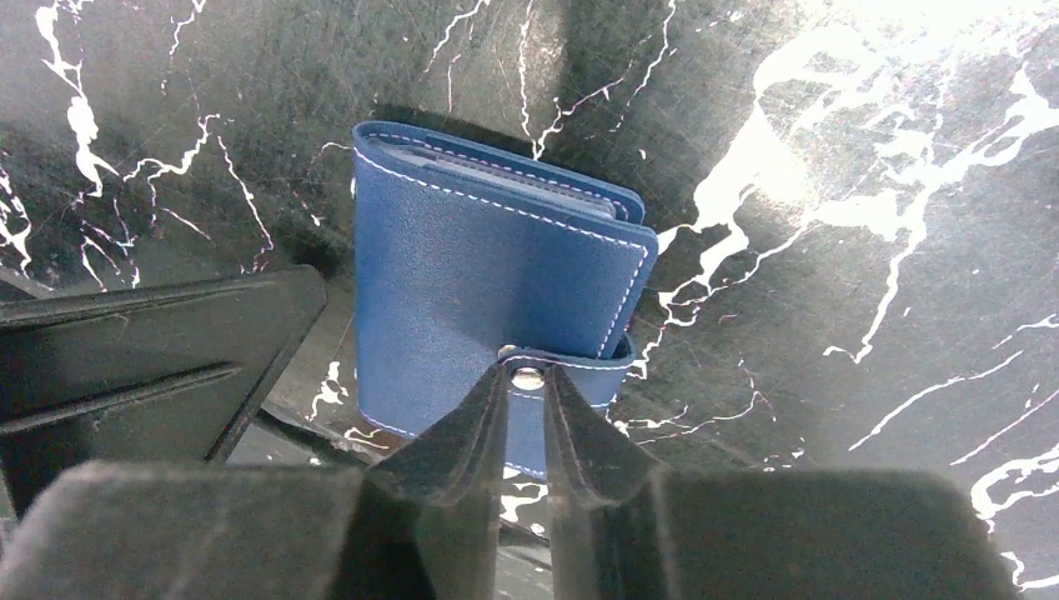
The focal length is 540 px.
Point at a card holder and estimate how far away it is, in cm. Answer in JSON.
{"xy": [505, 246], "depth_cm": 13.1}
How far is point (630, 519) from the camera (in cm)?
3.6
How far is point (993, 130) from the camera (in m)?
0.11
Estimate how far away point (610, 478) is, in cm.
7.3
